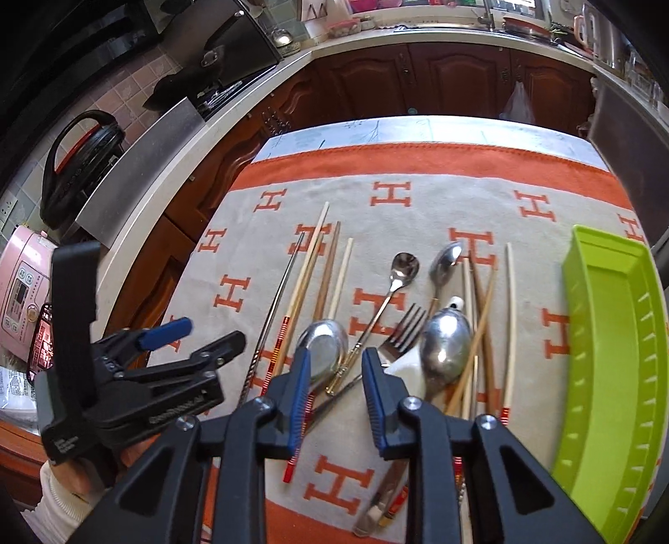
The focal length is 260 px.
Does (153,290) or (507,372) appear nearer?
(507,372)

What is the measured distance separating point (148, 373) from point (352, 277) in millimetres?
191

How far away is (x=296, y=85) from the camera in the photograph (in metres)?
0.639

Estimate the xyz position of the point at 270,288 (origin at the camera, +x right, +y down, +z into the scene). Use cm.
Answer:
(-7.1, 0.1, 27.0)

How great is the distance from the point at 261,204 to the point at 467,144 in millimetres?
312

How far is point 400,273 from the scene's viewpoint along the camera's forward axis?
22.2 centimetres

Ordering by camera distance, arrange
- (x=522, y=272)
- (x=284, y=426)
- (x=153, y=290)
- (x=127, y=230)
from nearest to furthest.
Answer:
(x=284, y=426), (x=522, y=272), (x=127, y=230), (x=153, y=290)

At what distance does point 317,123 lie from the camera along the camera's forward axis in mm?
791

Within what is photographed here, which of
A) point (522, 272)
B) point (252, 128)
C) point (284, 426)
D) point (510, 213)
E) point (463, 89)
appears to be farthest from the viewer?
point (463, 89)

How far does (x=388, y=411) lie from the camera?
7.4 centimetres

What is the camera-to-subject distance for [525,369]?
0.155 m

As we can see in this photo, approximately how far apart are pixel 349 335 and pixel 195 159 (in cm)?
43.1

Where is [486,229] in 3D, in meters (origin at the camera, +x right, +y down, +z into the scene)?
(0.152, -0.059, 0.222)

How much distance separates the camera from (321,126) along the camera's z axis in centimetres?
43.5

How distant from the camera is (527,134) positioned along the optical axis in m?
0.272

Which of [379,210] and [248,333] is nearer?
[248,333]

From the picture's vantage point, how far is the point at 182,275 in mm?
339

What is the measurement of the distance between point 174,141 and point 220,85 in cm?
38.2

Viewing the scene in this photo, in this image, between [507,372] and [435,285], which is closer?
[507,372]

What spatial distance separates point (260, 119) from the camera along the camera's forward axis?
1.761 feet

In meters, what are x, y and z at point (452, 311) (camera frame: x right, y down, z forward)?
(0.093, 0.020, 0.189)

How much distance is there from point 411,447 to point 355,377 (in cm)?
13.8

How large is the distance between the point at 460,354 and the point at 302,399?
13.3cm
